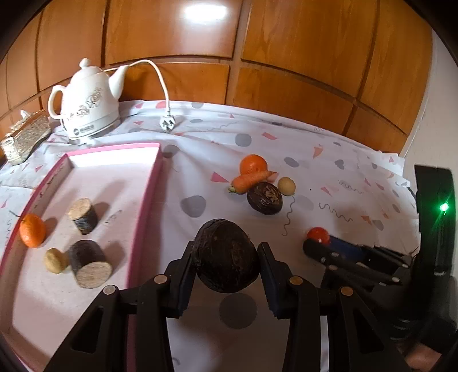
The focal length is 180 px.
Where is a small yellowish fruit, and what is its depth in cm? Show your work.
Position in the image: (286, 186)
Endpoints: (280, 178), (292, 194)
Size in pixels = √((292 - 280)² + (194 - 178)²) = 20 px
True size ≈ 2.8 cm
Depth = focal length · true size / size in pixels = 180 · 2.8 / 20 = 25.2 cm
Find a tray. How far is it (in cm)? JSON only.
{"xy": [115, 171], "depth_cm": 21.5}
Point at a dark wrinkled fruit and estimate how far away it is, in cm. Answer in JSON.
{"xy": [225, 255], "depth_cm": 9.7}
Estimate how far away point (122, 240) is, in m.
0.146
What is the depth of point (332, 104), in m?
0.394
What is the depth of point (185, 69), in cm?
34.6
